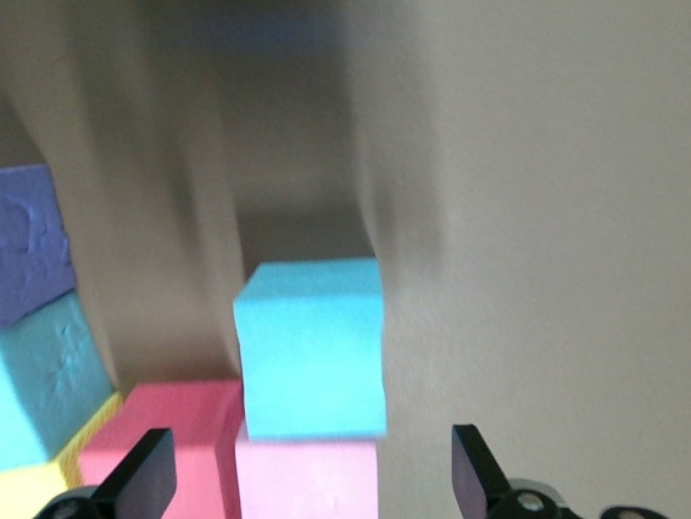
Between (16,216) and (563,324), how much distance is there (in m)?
0.265

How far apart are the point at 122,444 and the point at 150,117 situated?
0.147m

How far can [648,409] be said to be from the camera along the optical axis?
25.3cm

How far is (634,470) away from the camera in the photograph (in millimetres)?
263

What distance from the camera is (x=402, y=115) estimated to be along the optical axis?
21.8 centimetres

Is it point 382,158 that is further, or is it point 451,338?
point 451,338

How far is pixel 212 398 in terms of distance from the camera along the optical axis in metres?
0.234

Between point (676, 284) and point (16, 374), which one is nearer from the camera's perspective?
point (16, 374)

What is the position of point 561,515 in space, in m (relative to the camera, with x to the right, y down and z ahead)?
(0.046, 0.055, 0.100)

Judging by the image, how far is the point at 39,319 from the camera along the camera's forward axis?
0.698 ft

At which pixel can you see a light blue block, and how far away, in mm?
(313, 346), 182 mm

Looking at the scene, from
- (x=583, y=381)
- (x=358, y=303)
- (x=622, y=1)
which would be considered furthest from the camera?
(x=583, y=381)

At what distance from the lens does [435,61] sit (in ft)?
0.697

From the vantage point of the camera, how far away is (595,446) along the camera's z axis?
0.260 m

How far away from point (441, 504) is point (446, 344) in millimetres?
102

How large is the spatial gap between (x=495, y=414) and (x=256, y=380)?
5.55 inches

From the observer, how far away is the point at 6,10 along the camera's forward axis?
0.210 meters

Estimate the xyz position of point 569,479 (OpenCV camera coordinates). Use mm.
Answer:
(127, 125, 265)
